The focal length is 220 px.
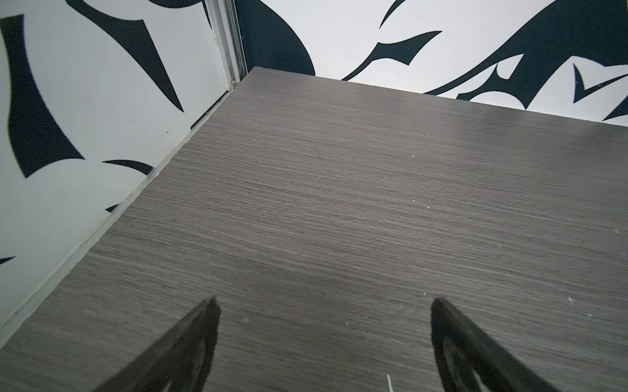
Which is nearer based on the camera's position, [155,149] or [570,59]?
[155,149]

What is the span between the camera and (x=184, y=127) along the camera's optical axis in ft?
1.146

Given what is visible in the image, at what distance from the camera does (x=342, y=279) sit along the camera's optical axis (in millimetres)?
176

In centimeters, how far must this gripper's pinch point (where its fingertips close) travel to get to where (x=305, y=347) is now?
7.3

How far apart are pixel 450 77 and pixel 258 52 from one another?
1.166ft

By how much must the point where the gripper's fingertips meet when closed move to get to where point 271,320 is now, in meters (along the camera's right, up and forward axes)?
(-0.035, -0.037, 0.061)

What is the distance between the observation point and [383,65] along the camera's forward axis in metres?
0.393

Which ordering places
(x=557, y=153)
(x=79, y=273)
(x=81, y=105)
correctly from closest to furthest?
(x=79, y=273) < (x=81, y=105) < (x=557, y=153)

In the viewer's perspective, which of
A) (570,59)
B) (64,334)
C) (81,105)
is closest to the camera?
(64,334)

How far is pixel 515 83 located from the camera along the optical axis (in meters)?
0.370

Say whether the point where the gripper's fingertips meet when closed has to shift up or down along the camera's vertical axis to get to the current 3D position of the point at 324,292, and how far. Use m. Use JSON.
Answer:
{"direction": "down", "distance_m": 0.025}

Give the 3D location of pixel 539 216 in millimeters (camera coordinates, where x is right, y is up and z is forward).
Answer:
(224, -28, 227)

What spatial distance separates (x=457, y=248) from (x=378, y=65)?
1.061ft

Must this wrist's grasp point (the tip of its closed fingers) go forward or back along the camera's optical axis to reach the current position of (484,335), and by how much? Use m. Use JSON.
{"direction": "back", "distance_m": 0.023}

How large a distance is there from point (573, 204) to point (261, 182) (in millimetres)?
343

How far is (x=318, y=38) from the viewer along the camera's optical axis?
0.383m

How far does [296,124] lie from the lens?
1.020 ft

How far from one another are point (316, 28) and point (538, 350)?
17.82 inches

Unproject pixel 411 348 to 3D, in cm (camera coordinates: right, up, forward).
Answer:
(6.1, -10.3, 14.9)

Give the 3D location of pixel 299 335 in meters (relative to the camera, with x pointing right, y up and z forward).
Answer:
(-0.015, -0.095, 0.151)

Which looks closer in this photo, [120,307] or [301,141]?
[120,307]

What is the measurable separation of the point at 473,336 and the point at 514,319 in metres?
0.141

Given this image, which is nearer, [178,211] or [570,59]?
[178,211]

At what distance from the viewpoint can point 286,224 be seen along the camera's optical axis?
0.678 ft

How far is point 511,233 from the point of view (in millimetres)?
212

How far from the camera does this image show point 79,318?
0.151 meters

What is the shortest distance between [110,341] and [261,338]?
9.8cm
